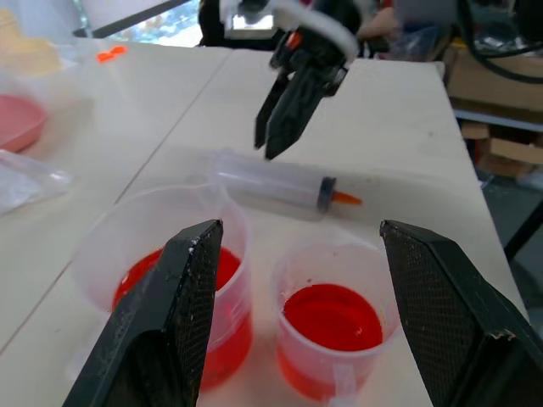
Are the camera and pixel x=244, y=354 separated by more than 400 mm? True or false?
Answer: false
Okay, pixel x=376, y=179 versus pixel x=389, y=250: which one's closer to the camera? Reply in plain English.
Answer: That's pixel x=389, y=250.
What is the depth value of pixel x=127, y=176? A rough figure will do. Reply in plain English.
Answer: 380 mm, roughly.
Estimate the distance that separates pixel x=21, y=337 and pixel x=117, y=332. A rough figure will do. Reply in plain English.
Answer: Around 252 mm, point to point.
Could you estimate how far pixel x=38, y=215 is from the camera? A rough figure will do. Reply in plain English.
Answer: I'd say 334 mm.
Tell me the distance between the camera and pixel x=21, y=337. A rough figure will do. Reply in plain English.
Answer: 242 mm, roughly.
